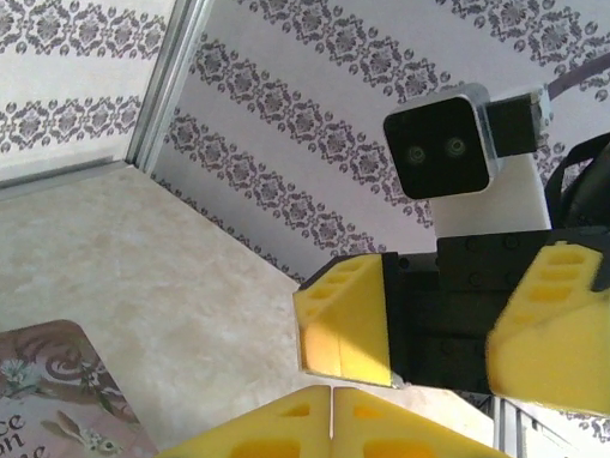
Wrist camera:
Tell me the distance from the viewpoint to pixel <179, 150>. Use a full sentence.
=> From the viewpoint of this photo, pixel <179, 150> is 843 millimeters away.
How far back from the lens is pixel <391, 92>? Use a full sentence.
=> The camera is separated from pixel <391, 92> by 674 millimeters.
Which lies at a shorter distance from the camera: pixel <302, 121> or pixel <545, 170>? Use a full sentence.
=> In the comparison between pixel <302, 121> and pixel <545, 170>, the closer to the camera is pixel <545, 170>.
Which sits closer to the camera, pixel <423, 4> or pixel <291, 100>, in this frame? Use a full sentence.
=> Comparing pixel <423, 4> with pixel <291, 100>, the nearer to the camera is pixel <423, 4>.
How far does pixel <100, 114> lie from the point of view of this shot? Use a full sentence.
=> From the lens, pixel <100, 114> is about 732 millimeters away.
